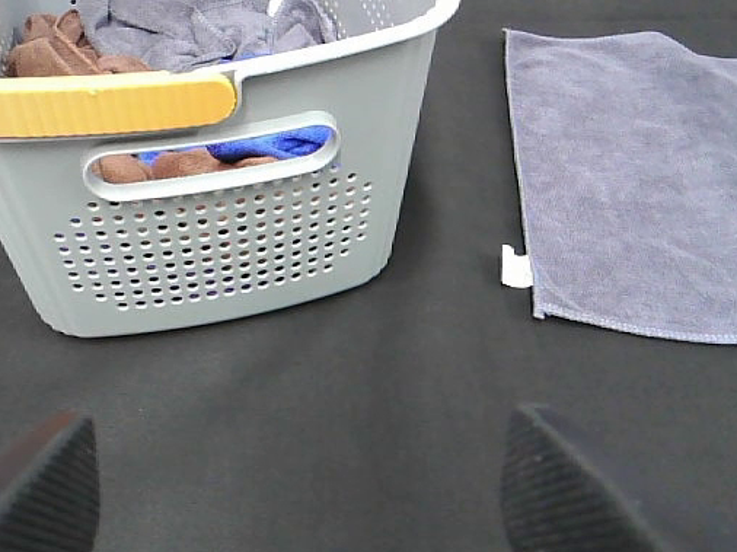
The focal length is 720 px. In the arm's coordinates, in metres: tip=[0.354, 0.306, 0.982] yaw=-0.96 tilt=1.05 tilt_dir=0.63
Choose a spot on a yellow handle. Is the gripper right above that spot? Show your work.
Yellow handle: pixel (105, 105)
Where the gripper would land: below the picture
Offset right in the picture ≈ -0.080 m
Offset up in the picture ≈ 0.189 m
Picture right, in the arm's axes = (cos(yaw), sin(yaw)) = (cos(-0.96), sin(-0.96)) = (0.574, -0.819)
Picture up, in the arm's axes = (-sin(yaw), cos(yaw)) = (0.819, 0.574)
Move = offset right × picture right + offset up × picture up = -0.080 × (0.574, -0.819) + 0.189 × (0.819, 0.574) = (0.109, 0.174) m
Target = tip + move = (0.354, 0.306) + (0.109, 0.174) = (0.463, 0.480) m
Length of the move = √(0.109² + 0.174²) = 0.205 m
Lined up (within 0.02 m)? 0.205 ≥ 0.02, so no
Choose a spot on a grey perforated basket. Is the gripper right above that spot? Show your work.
Grey perforated basket: pixel (195, 251)
Where the gripper would land: below the picture
Offset right in the picture ≈ -0.058 m
Offset up in the picture ≈ 0.202 m
Picture right, in the arm's axes = (cos(yaw), sin(yaw)) = (cos(-0.96), sin(-0.96)) = (0.574, -0.819)
Picture up, in the arm's axes = (-sin(yaw), cos(yaw)) = (0.819, 0.574)
Move = offset right × picture right + offset up × picture up = -0.058 × (0.574, -0.819) + 0.202 × (0.819, 0.574) = (0.132, 0.163) m
Target = tip + move = (0.354, 0.306) + (0.132, 0.163) = (0.486, 0.469) m
Length of the move = √(0.132² + 0.163²) = 0.210 m
Lined up (within 0.02 m)? 0.210 ≥ 0.02, so no
